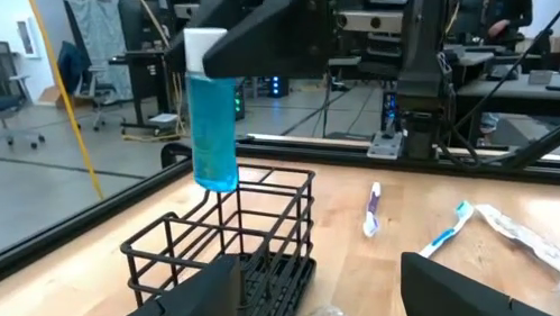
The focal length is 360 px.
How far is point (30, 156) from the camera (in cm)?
377.5
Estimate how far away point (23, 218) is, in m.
2.459
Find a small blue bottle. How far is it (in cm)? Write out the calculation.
Pixel: (211, 91)
Edge pixels: (208, 28), (216, 191)
Apparent span = √((216 - 208)² + (191 - 28)²) = 163 px
True span ≈ 8.9 cm
Depth = focal length · true span / apparent span = 360 · 8.9 / 163 = 19.7 cm
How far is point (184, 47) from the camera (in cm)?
18.8
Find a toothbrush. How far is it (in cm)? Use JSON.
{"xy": [464, 210], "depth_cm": 43.6}
